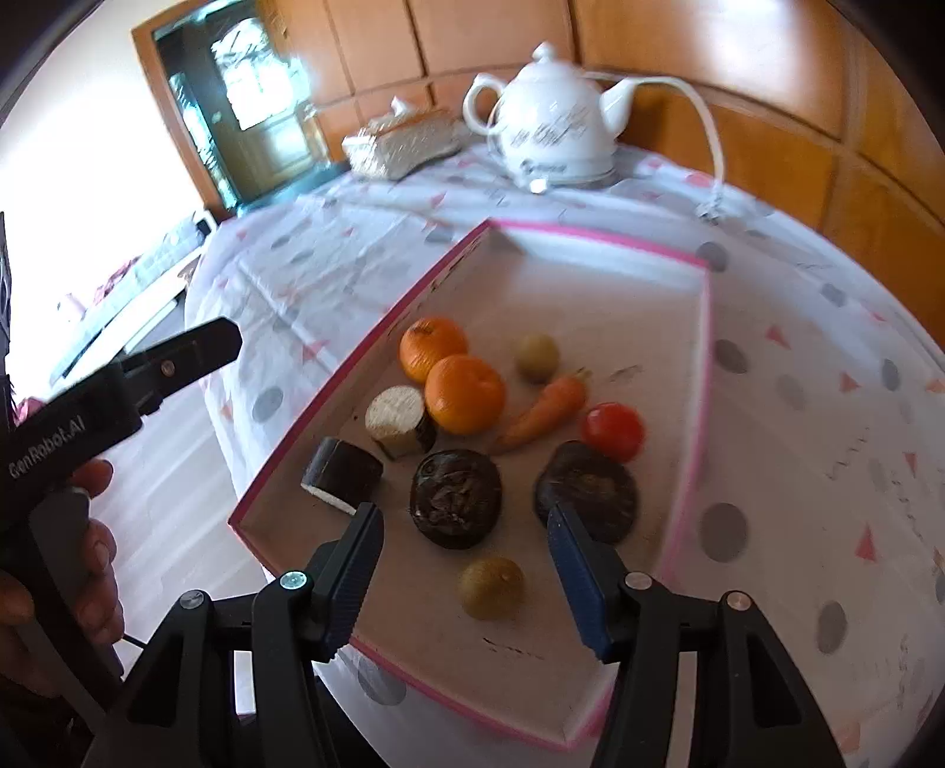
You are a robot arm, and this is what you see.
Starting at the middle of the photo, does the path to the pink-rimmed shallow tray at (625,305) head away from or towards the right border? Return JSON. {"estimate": "towards"}
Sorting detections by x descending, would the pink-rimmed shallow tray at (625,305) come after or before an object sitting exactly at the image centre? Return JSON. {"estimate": "before"}
